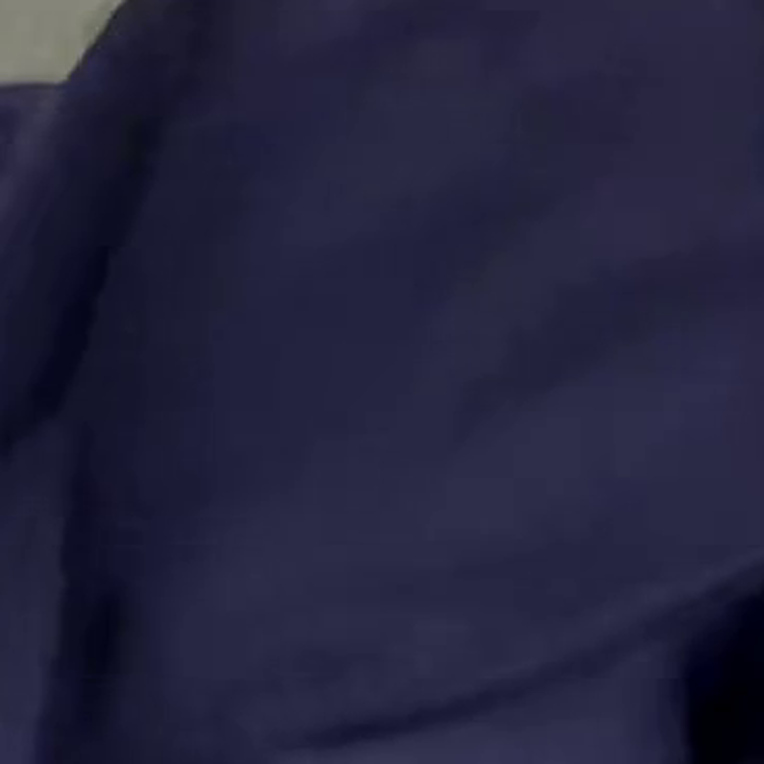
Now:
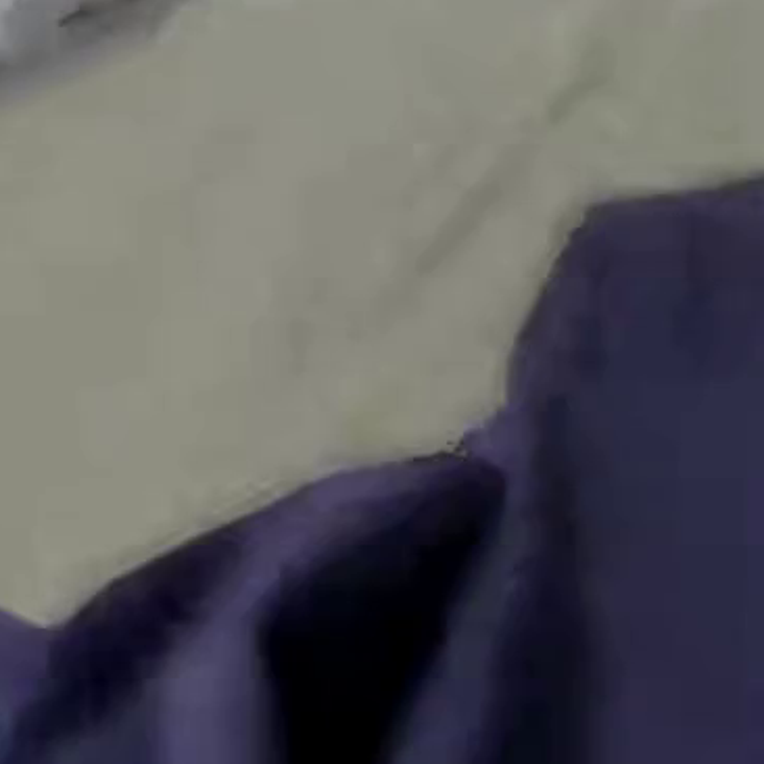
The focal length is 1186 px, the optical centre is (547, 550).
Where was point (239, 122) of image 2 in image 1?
out of view
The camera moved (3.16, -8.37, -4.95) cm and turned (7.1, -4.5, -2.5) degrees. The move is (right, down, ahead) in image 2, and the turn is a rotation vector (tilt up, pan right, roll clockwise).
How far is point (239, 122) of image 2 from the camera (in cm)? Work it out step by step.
In image 1: out of view, so can't triangulate
Depth by eye ≈ 64.4 cm
